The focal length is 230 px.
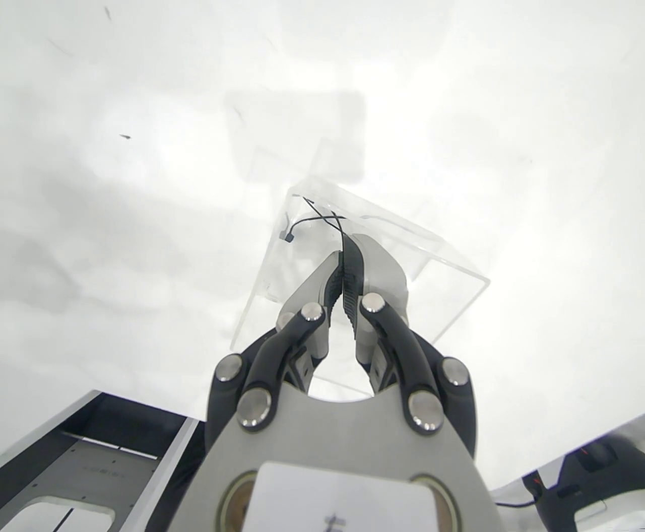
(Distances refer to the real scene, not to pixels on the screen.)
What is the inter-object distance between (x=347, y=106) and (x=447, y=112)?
1.85 inches

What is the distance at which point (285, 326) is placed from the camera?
79 millimetres

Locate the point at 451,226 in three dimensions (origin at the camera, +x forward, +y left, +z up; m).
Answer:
(0.130, -0.064, 0.013)

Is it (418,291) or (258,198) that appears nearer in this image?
(258,198)

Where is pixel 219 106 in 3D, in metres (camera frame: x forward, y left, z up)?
(0.107, 0.058, 0.068)

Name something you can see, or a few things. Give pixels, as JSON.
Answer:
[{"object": "thin black zip tie", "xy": [323, 220]}, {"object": "clear plastic box", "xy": [434, 267]}]

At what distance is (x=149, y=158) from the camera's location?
0.385 ft

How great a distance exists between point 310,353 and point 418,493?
0.149 ft

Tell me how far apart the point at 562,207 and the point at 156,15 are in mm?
214

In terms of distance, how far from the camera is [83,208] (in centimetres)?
13.0

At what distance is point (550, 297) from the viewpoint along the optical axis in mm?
150

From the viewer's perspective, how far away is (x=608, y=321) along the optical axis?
15.7cm

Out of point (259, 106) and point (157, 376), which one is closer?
point (259, 106)

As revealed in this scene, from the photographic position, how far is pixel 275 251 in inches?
5.51

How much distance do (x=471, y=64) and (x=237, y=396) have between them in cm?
15.3

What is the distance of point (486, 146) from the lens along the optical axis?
0.111m

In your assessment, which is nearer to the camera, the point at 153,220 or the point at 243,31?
the point at 243,31

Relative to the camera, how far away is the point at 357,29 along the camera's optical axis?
0.307 feet
